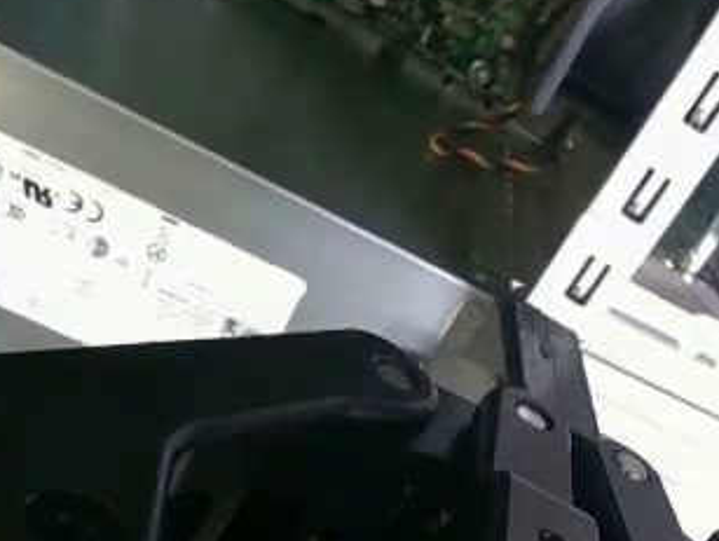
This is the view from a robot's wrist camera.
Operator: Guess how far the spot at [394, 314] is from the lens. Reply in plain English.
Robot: Measured from the camera, the spot at [394, 314] is 8.7 in away.
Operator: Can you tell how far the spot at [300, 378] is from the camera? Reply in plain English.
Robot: The photo places the spot at [300, 378] at a depth of 4.1 in.
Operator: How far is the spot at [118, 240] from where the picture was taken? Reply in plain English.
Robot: The distance from the camera to the spot at [118, 240] is 8.8 in.
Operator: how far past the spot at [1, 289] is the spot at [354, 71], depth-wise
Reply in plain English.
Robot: The depth gap between the spot at [1, 289] and the farther spot at [354, 71] is 3.3 in.
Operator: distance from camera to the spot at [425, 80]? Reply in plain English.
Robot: From the lens, the spot at [425, 80] is about 13.7 in away.
